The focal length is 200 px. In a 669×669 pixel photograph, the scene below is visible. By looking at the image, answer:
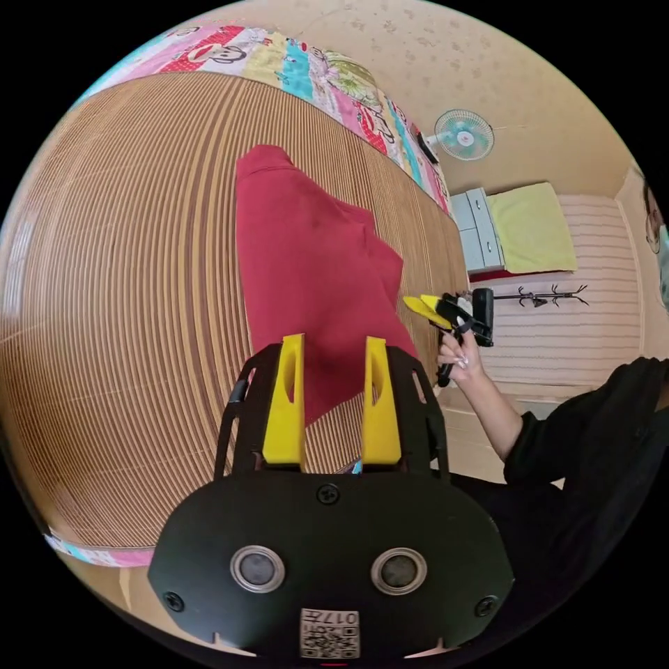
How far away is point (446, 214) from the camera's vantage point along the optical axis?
1001mm

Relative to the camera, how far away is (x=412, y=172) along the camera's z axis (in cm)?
74.3

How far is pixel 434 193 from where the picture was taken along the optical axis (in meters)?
0.905
